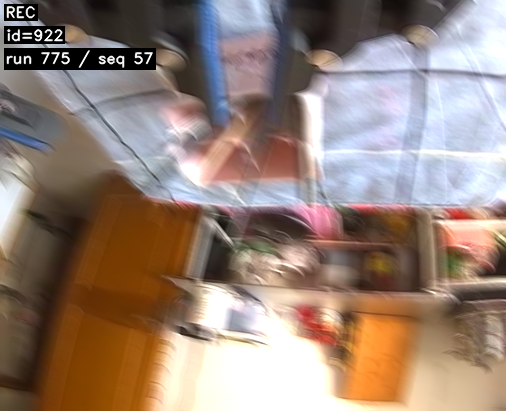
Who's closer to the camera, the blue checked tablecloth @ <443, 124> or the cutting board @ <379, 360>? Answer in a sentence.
The blue checked tablecloth is nearer the lens.

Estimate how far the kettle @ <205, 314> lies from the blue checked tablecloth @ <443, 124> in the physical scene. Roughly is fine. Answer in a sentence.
My estimate is 1.2 m.

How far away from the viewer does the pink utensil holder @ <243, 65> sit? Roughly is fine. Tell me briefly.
Approximately 0.3 m.

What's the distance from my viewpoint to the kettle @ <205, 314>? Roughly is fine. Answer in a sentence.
It's 1.3 m away.

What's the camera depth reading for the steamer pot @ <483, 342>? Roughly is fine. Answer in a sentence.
The steamer pot @ <483, 342> sits about 1.0 m away.

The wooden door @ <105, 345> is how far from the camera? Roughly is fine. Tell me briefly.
Looks like 1.4 m.

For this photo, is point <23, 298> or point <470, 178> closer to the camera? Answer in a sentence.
Point <470, 178> is nearer the lens.

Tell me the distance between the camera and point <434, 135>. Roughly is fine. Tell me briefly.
0.4 m from the camera.

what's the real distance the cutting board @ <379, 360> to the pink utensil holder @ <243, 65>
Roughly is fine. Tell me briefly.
About 1.5 m apart.

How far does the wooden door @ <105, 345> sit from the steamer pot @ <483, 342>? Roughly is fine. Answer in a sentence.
They're about 1.8 m apart.

